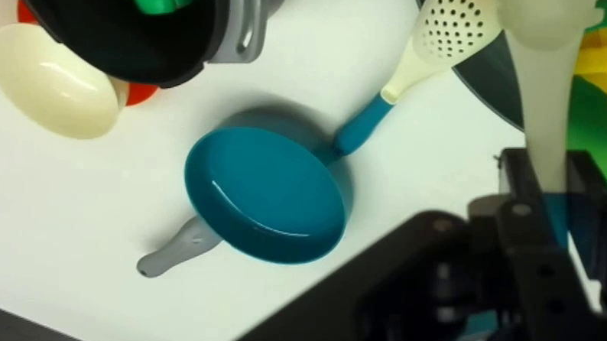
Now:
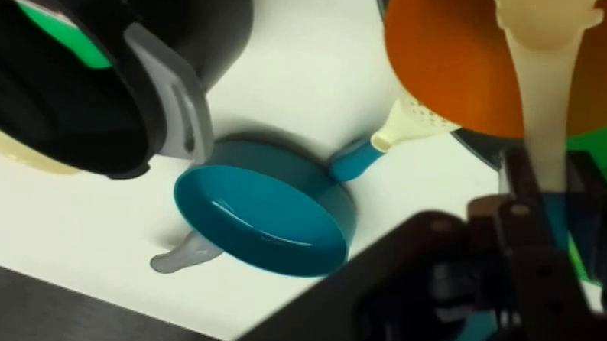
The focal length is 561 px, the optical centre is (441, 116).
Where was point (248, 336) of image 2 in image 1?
on the gripper
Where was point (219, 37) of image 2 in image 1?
out of view
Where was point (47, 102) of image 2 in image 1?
[109, 32]
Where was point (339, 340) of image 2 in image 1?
on the gripper
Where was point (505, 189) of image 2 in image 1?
on the gripper
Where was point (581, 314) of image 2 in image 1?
on the gripper
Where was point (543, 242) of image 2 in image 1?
on the gripper
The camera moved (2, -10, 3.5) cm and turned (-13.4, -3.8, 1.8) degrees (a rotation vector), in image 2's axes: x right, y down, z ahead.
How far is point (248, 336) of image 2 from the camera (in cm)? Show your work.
Match in image 1: it moves with the camera, so can't triangulate
Depth ≈ 9.0 cm
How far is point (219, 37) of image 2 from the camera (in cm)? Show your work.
Match in image 1: out of view, so can't triangulate
Depth ≈ 23.3 cm
